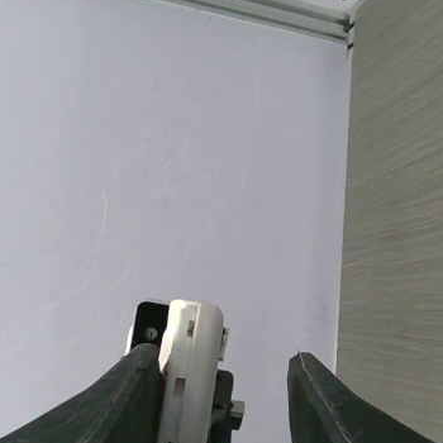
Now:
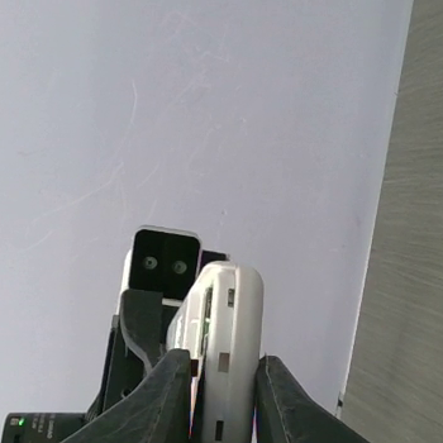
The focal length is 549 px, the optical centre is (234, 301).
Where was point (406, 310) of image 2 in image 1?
[379, 383]
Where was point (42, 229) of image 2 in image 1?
[19, 335]
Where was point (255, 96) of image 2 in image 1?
[216, 199]
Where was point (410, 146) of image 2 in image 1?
[363, 231]
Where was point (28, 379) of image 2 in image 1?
out of view
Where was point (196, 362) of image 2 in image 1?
moved
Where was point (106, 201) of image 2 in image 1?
[82, 304]
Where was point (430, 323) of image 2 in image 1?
[403, 391]
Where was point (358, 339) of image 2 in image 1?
hidden
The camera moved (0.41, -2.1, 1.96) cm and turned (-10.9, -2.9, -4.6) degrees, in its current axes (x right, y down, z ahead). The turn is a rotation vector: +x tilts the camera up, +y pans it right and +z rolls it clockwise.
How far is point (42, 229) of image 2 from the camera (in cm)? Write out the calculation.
Match in image 1: (19, 335)
Lens distortion: small
Without the rotation = (19, 335) rotated by (10.9, 2.9, 4.6) degrees = (51, 214)
Shift in y = 214 − 229 = -15 px
Pixels from centre = 214 − 301 = -87 px
Depth = (focal length × move down − pixels from centre × move ahead) ÷ shift = (549 × (-2.1) − (-87) × 1.96) ÷ (-15) = (-1152.9 − (-170.52)) ÷ (-15) = -982.38 ÷ (-15) = 65.5 cm
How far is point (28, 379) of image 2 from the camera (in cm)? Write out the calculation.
Match in image 1: out of view, so can't triangulate
Estimated depth ≈ 67.8 cm
